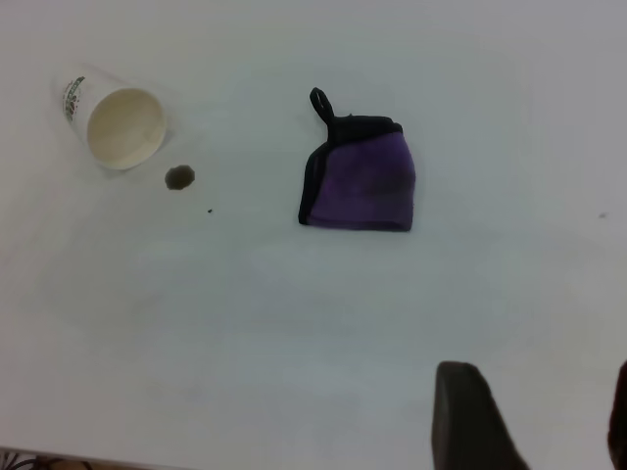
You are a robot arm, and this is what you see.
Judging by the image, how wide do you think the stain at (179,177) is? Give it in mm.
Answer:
31 mm wide.
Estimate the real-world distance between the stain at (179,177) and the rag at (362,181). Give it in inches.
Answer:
They're about 7.5 in apart.
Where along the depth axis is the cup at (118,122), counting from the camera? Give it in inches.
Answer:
I'd say 25.1 in.
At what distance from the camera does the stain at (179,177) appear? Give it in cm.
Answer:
Close to 61.6 cm.
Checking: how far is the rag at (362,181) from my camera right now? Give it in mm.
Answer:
Its depth is about 569 mm.
